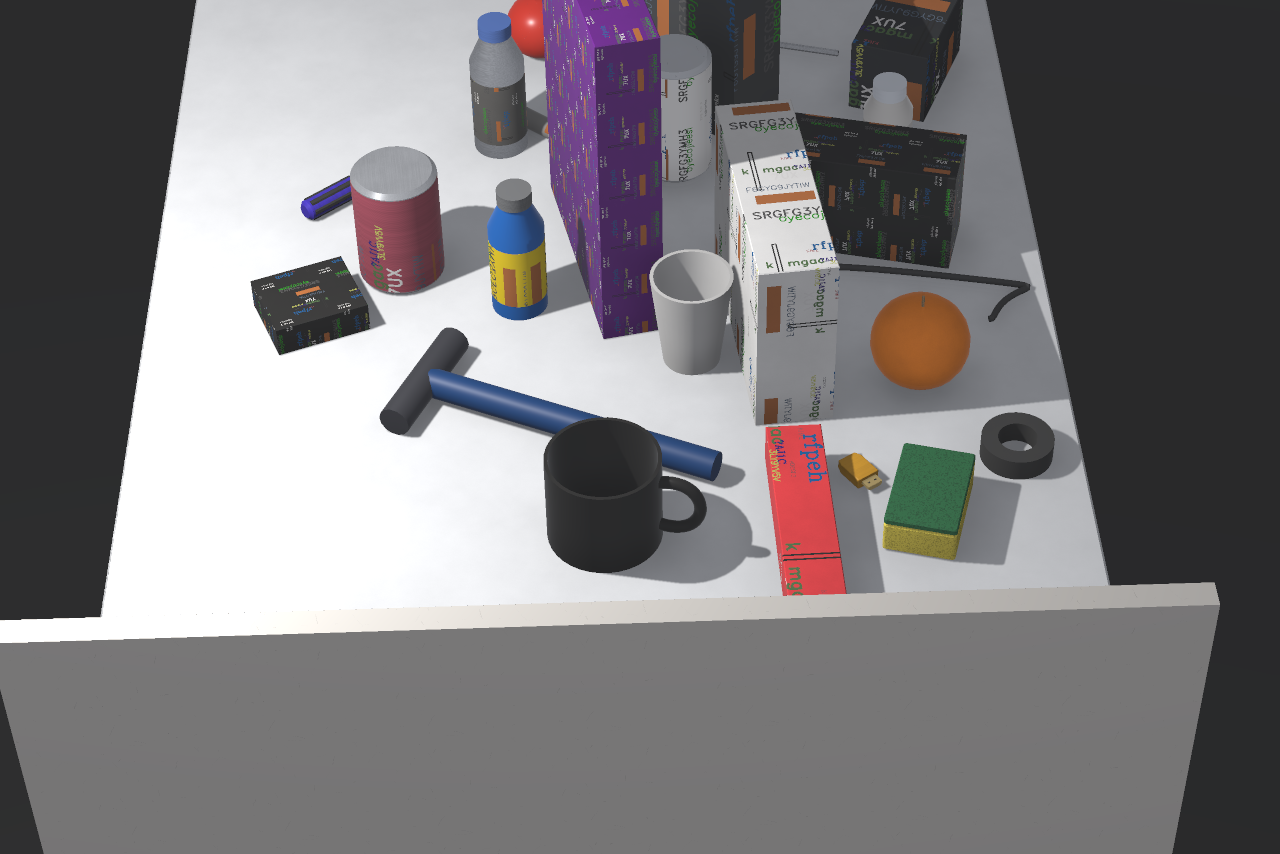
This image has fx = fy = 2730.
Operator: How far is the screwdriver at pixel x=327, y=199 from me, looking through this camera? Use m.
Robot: 2.43 m.
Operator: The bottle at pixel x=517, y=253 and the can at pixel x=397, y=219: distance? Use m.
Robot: 0.11 m.
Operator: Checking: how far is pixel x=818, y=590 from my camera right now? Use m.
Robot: 2.05 m.
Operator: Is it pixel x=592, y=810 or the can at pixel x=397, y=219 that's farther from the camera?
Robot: The can at pixel x=397, y=219.
